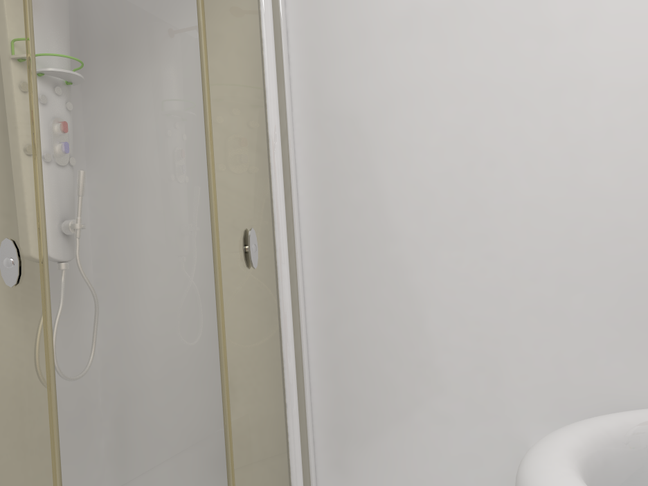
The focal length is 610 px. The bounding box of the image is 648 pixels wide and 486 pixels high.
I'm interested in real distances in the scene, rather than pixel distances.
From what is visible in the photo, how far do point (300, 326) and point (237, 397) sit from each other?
44 centimetres

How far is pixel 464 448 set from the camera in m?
1.84

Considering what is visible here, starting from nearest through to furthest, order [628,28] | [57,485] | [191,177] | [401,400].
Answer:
[57,485], [628,28], [401,400], [191,177]

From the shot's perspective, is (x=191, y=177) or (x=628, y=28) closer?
(x=628, y=28)

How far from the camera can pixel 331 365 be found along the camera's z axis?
1989mm

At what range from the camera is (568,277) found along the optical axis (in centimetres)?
174

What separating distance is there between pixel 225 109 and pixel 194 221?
25.5 inches

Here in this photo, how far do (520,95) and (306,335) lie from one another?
0.99m

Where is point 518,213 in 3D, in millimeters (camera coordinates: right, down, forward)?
(563, -85, 1783)

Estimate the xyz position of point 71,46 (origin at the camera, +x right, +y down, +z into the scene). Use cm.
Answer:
(-94, -73, 229)

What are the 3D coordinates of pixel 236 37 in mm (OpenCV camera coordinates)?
(-236, -555, 1658)

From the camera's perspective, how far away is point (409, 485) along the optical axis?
6.24 ft

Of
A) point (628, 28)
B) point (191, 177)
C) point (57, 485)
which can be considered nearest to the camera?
point (57, 485)

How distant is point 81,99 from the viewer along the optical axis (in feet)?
7.62

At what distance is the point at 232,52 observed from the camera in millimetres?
1635

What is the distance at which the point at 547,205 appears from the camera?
69.1 inches

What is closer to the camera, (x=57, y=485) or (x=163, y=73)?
(x=57, y=485)

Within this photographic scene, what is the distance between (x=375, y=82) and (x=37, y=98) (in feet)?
3.26

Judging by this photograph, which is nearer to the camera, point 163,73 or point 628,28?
point 628,28

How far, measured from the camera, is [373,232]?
1.94 m

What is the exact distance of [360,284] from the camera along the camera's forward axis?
195 centimetres

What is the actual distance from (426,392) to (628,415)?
58 centimetres

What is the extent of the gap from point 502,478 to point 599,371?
16.6 inches
